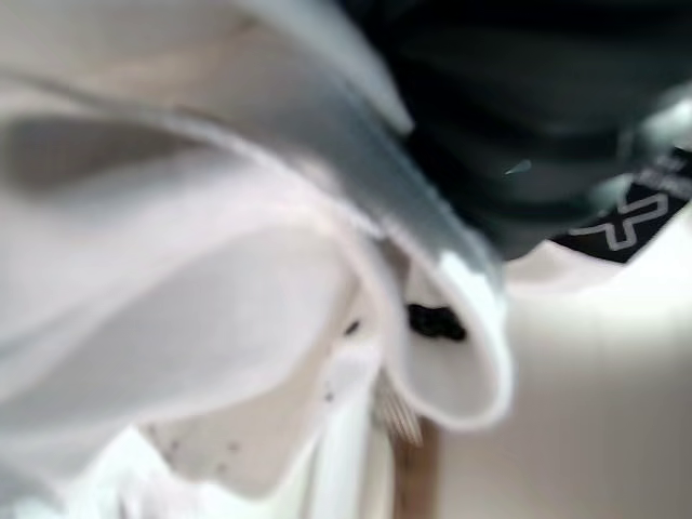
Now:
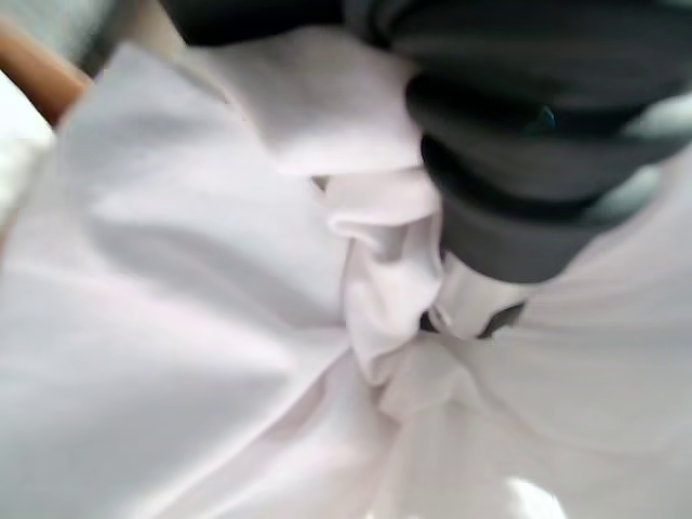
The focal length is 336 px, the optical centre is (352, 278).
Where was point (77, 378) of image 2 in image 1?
out of view
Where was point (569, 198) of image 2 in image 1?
on the gripper
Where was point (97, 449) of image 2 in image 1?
out of view
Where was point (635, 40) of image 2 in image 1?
on the gripper
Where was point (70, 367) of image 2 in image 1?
out of view
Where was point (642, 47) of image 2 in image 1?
on the gripper
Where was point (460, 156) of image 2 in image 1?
on the gripper
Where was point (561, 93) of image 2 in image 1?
on the gripper
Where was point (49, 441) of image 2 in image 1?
out of view
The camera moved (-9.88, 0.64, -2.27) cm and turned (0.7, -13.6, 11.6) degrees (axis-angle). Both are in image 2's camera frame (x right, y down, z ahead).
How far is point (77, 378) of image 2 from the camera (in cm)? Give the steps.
In image 1: out of view, so can't triangulate
Depth by eye ≈ 11.2 cm
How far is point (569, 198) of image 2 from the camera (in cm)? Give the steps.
In image 1: it moves with the camera, so can't triangulate
Depth by eye ≈ 6.8 cm
